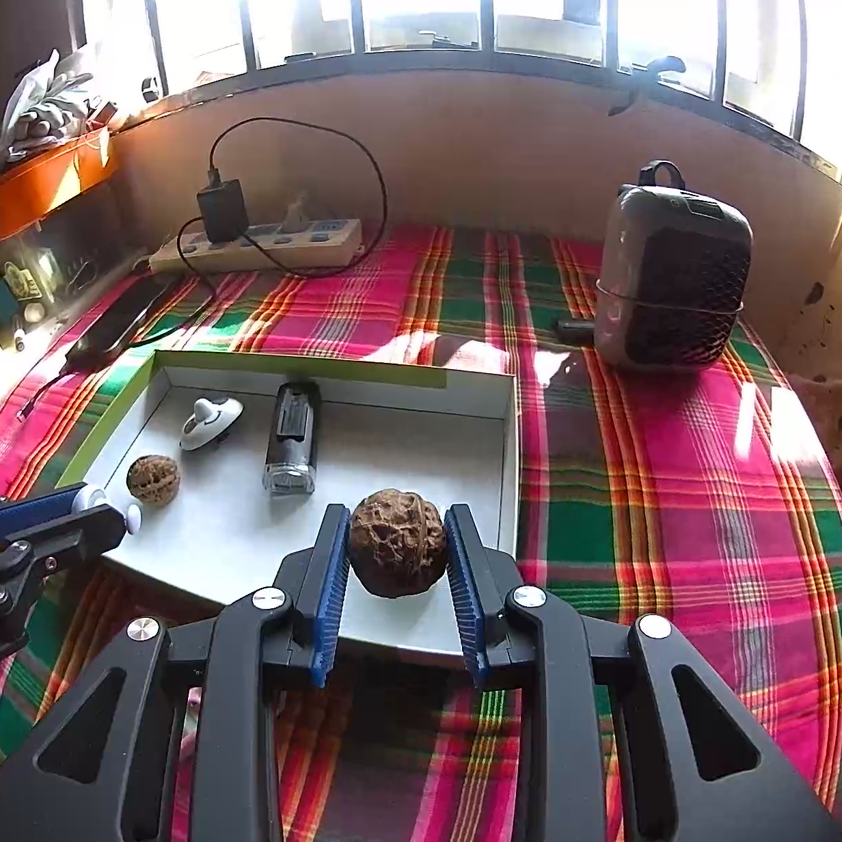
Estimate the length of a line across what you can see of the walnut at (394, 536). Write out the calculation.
Actual size ≈ 2.9 cm
Endpoints: (386, 489), (405, 594)
Apparent size = √((405 − 386)² + (594 − 489)²) = 107 px
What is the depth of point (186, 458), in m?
0.236
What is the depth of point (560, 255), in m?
0.409
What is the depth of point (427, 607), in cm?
17.1
